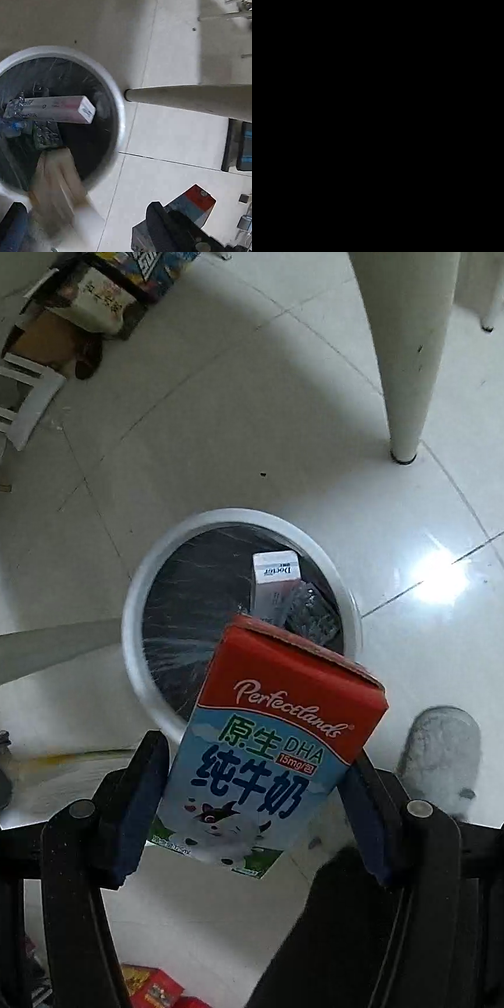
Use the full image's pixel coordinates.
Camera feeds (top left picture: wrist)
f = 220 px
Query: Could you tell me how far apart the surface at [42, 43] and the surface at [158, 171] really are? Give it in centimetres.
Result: The distance is about 59.3 centimetres.
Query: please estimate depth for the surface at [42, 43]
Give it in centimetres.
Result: Close to 50.8 centimetres.
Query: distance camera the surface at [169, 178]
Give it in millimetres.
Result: Looks like 844 millimetres.
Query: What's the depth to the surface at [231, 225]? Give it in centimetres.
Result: That's 136.4 centimetres.
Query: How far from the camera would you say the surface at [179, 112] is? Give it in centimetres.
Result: Maybe 82.6 centimetres.
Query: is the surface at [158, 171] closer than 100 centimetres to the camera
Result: yes
